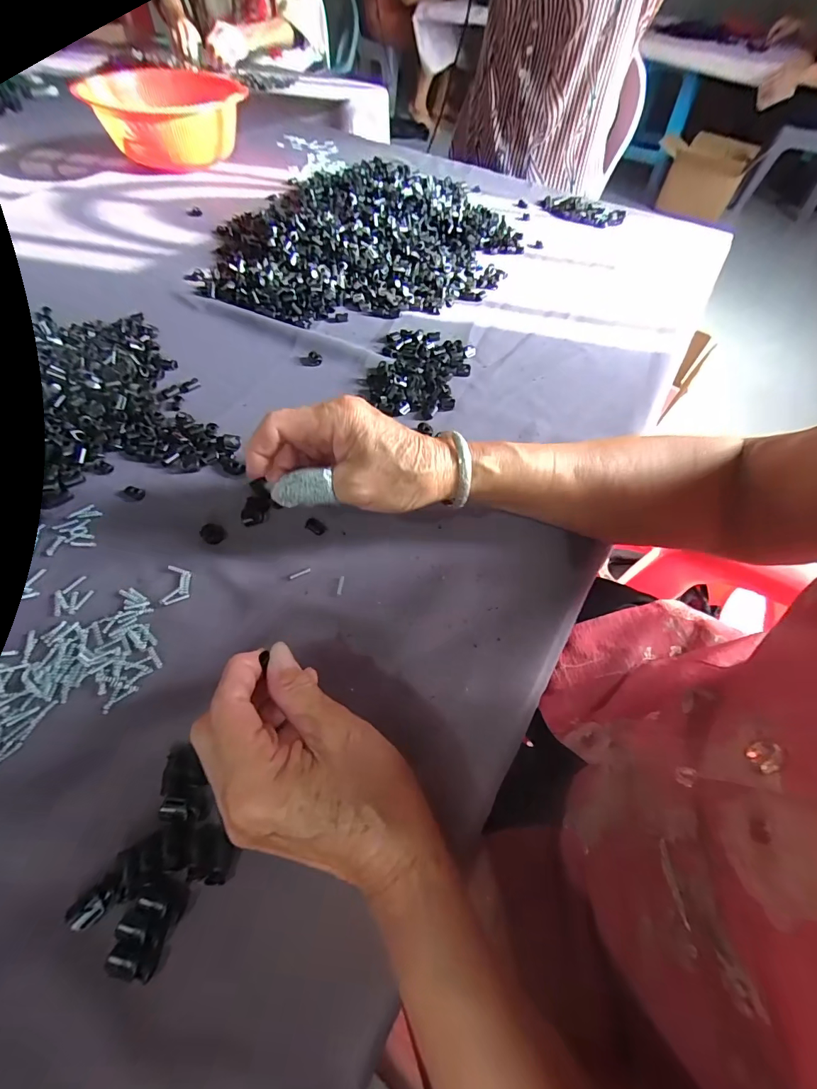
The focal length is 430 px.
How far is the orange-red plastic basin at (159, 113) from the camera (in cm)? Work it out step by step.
Edge pixels: (69, 85), (244, 100)
Physical size ≈ 27.4 cm
Size in the image = √((244 − 69)² + (100 − 85)²) = 176 px
Depth = focal length × physical size / size in the image = 430 × 27.4 / 176 = 66.9 cm
